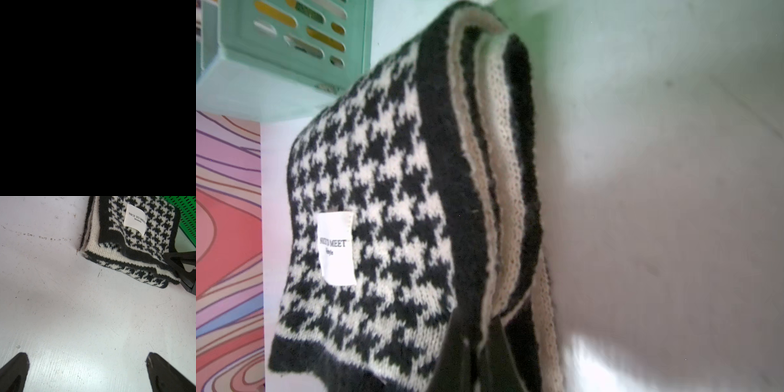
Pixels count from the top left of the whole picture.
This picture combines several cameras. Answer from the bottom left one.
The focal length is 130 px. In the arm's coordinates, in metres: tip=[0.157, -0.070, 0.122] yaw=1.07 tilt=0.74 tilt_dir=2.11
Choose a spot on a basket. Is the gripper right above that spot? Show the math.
Basket: at (190, 205)
Where the gripper would land: (55, 334)
Offset right in the picture ≈ 0.295 m
Offset up in the picture ≈ 0.261 m
Picture right, in the arm's axes = (cos(yaw), sin(yaw)) = (cos(1.07), sin(1.07)) = (0.480, 0.877)
Picture up, in the arm's axes = (-sin(yaw), cos(yaw)) = (-0.877, 0.480)
Move = offset right · picture right + offset up · picture up = 0.295 · (0.480, 0.877) + 0.261 · (-0.877, 0.480) = (-0.087, 0.384) m
Target = tip + move = (0.157, -0.070) + (-0.087, 0.384) = (0.070, 0.314) m
Distance to move = √((-0.087)² + 0.384²) = 0.394 m
Lined up (within 0.02 m)? 0.394 ≥ 0.02, so no
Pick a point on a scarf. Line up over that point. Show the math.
Scarf: at (136, 239)
Where the gripper would land: (55, 334)
Offset right in the picture ≈ 0.134 m
Offset up in the picture ≈ 0.153 m
Picture right, in the arm's axes = (cos(yaw), sin(yaw)) = (cos(1.07), sin(1.07)) = (0.480, 0.877)
Picture up, in the arm's axes = (-sin(yaw), cos(yaw)) = (-0.877, 0.480)
Move = offset right · picture right + offset up · picture up = 0.134 · (0.480, 0.877) + 0.153 · (-0.877, 0.480) = (-0.070, 0.191) m
Target = tip + move = (0.157, -0.070) + (-0.070, 0.191) = (0.087, 0.121) m
Distance to move = √((-0.070)² + 0.191²) = 0.203 m
Lined up to begin with (within 0.02 m)? 0.203 ≥ 0.02, so no
